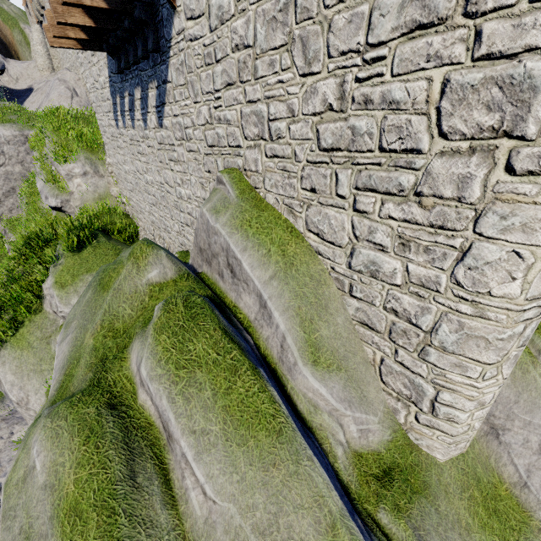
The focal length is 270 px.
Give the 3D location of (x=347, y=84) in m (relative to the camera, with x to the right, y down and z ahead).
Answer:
(0.93, -2.25, 3.28)

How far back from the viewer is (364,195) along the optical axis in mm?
3578

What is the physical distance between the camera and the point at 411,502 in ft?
12.5

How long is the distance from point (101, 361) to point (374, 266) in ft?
13.7

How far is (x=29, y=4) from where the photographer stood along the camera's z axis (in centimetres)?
3659

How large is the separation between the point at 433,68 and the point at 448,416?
4.28 metres

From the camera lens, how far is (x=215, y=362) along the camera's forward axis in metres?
3.22

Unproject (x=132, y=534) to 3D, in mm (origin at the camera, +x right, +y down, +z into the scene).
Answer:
(-1347, 2575, 2637)

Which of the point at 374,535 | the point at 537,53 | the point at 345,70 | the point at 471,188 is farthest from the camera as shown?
the point at 374,535

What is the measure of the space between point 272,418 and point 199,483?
3.30ft

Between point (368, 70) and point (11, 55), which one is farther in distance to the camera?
point (11, 55)

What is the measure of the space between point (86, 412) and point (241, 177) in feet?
15.0

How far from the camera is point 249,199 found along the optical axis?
5.28 meters

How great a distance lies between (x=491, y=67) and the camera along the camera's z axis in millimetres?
2262

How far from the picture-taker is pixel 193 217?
28.0ft

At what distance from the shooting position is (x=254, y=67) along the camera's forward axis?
14.3ft

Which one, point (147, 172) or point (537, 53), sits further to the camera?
point (147, 172)

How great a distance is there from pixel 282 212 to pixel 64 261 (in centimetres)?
1205

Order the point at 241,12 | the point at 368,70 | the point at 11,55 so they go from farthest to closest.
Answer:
the point at 11,55, the point at 241,12, the point at 368,70

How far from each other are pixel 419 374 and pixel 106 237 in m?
14.8

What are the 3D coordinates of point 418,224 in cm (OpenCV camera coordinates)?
(172, -54, 316)

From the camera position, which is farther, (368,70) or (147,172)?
(147,172)

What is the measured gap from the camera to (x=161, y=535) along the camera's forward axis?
2.78 m
